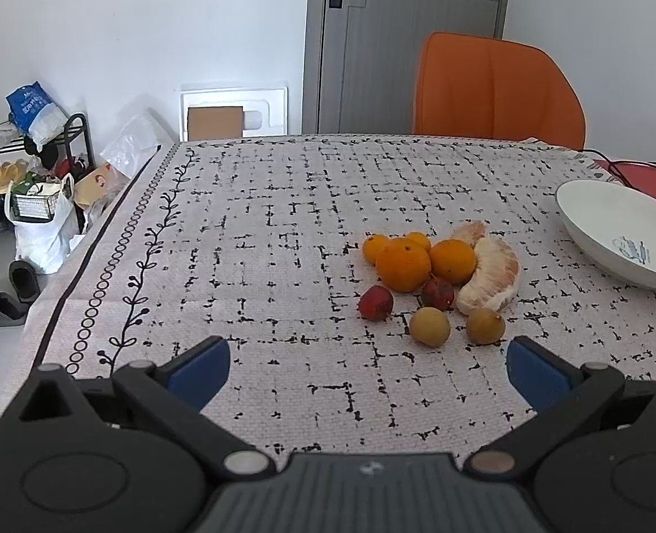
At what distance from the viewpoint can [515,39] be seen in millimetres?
1488

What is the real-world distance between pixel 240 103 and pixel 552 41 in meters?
1.284

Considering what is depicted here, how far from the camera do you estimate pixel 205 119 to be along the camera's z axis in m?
1.642

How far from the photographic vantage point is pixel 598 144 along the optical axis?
1122mm

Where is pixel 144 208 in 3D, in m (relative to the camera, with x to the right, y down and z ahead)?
(-0.195, -0.058, 0.412)

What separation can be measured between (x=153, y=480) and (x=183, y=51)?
1.817 metres

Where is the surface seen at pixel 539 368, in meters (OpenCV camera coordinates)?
(0.058, 0.029, 0.104)

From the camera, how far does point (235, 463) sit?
0.062 meters

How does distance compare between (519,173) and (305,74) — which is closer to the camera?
(519,173)

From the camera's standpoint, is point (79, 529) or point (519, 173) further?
point (519, 173)

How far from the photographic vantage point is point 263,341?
0.276 meters

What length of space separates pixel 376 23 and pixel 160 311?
64.54 inches

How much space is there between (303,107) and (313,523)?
1.813 metres

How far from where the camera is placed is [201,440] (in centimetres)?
6.8

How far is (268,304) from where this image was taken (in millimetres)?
305

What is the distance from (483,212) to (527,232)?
0.052 metres

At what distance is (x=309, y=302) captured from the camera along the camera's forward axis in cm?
31.0

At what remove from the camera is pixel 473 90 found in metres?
0.827

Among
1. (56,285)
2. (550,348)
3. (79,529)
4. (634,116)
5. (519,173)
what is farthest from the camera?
(634,116)

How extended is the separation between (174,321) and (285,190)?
21.3 centimetres

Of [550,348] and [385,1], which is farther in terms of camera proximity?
[385,1]

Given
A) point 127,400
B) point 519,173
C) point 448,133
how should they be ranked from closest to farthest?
point 127,400 → point 519,173 → point 448,133

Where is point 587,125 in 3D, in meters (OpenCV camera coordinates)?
(0.864, -0.468, 1.156)
